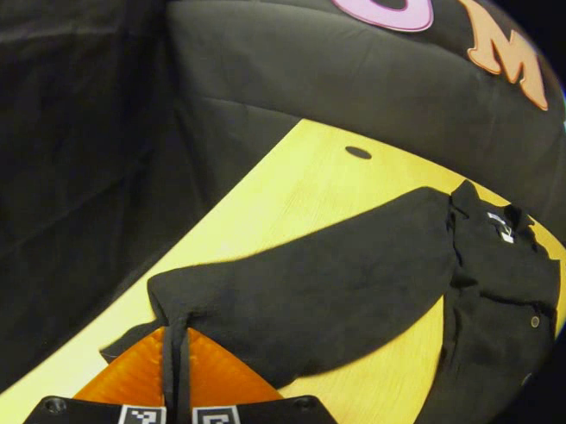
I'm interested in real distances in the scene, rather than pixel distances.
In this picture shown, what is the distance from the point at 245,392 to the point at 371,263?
18.3 cm

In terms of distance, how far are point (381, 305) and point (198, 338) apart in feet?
0.48

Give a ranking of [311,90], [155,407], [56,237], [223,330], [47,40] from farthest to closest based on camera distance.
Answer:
1. [311,90]
2. [56,237]
3. [47,40]
4. [223,330]
5. [155,407]

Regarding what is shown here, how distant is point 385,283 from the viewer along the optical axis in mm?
220

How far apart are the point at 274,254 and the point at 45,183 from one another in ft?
1.26

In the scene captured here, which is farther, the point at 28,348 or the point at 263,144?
the point at 263,144

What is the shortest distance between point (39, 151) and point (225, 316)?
1.296 ft

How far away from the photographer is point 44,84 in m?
0.25

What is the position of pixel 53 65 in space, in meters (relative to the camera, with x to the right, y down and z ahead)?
(-0.327, -0.279, 0.257)

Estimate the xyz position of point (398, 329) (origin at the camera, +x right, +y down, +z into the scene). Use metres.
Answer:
(0.099, 0.097, 0.183)

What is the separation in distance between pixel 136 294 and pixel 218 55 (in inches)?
28.54

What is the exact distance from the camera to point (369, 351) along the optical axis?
0.17 m

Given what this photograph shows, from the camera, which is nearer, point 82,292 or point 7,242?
point 7,242

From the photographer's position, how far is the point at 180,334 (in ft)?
0.40

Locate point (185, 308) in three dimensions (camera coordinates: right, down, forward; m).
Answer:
(-0.057, 0.070, 0.153)

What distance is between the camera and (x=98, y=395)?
57 mm

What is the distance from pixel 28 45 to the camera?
192mm

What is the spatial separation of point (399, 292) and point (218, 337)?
0.16 m

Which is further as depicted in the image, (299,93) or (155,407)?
(299,93)

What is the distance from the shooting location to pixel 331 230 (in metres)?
0.27

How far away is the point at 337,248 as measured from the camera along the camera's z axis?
0.803ft

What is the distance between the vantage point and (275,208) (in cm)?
28.5

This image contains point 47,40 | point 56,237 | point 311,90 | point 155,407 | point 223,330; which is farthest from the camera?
point 311,90
